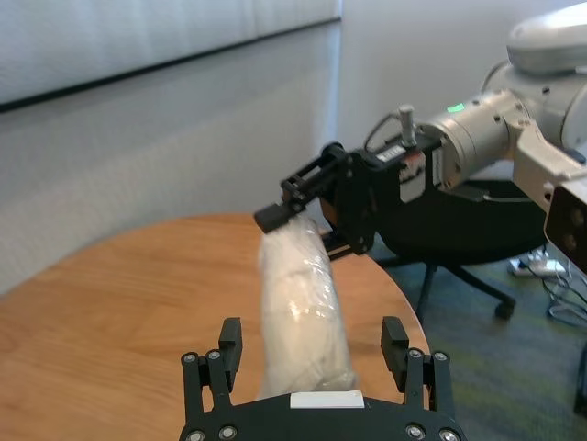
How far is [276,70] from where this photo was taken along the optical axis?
0.956 m

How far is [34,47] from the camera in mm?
480

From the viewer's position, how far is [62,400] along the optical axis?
37.6 centimetres

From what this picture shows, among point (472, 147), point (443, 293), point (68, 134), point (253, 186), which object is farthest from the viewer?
point (443, 293)

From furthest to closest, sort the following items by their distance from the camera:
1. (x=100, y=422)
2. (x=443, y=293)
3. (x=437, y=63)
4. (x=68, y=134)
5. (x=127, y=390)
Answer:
(x=443, y=293), (x=437, y=63), (x=68, y=134), (x=127, y=390), (x=100, y=422)

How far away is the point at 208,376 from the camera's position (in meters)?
0.142

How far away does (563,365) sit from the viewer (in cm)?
115.8

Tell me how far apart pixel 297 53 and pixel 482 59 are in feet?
1.715

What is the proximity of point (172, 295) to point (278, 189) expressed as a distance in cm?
66.2

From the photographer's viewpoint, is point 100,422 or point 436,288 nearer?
point 100,422

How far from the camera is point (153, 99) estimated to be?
668mm

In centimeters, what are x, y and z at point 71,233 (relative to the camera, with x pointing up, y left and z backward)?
(-1.6, 36.5, -60.0)

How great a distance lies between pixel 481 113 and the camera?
11.01 inches

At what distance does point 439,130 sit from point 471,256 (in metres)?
0.798

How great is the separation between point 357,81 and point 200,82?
0.646 m

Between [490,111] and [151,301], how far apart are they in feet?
1.467

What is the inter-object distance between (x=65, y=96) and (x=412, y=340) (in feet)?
1.900

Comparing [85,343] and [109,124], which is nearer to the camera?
[85,343]

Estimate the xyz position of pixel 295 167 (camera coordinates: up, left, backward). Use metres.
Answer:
(0.184, -0.021, -1.172)

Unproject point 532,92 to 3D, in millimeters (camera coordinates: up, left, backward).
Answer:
(107, -198, -291)

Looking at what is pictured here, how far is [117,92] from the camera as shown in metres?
0.607

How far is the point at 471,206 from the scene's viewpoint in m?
1.119

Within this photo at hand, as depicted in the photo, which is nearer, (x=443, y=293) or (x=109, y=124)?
(x=109, y=124)
